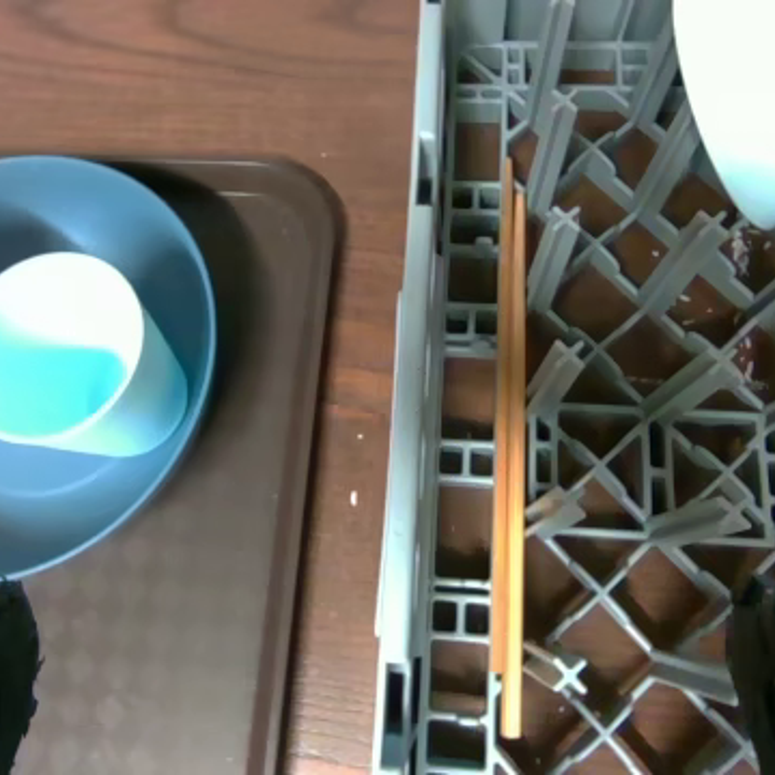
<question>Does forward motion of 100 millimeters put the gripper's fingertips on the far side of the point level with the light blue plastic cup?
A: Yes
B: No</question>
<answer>B</answer>
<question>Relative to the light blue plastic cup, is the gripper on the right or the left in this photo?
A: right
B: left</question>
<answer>A</answer>
